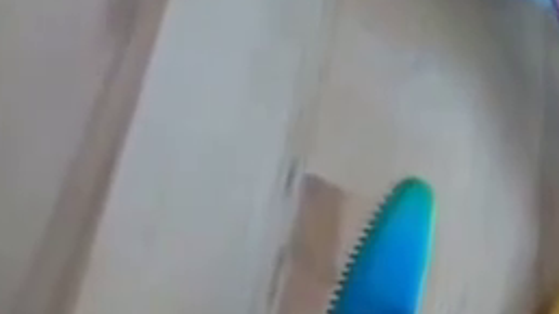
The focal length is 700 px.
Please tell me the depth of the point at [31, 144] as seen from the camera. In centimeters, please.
13.7 centimeters
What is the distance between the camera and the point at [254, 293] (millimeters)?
154 millimeters
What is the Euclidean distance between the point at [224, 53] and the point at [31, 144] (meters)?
0.053 meters
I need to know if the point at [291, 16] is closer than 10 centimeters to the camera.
No
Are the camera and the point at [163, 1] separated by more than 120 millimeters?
Yes
